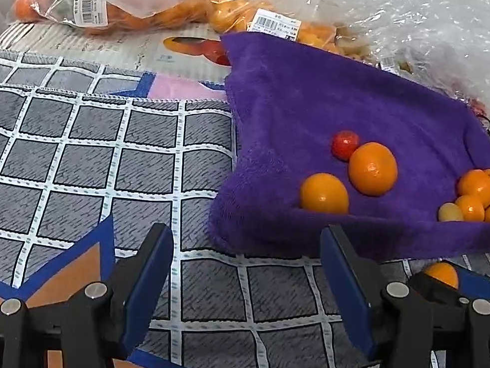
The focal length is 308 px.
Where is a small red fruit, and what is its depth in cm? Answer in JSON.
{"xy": [345, 144], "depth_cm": 23.8}
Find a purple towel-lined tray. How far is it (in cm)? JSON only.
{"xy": [351, 104], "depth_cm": 31.6}
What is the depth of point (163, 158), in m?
0.203
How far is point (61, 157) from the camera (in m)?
0.178
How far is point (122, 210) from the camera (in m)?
0.168
